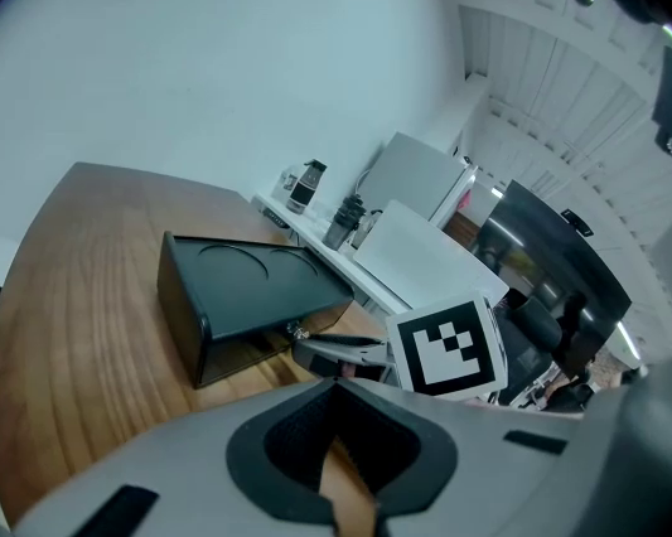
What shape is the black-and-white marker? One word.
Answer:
Square
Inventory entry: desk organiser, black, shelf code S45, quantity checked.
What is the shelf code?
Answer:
The shelf code is S45.
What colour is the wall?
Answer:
The wall is a pale bluish white.
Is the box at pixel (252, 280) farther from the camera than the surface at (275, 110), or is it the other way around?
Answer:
surface at (275, 110)
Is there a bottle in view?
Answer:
Yes, near the wall.
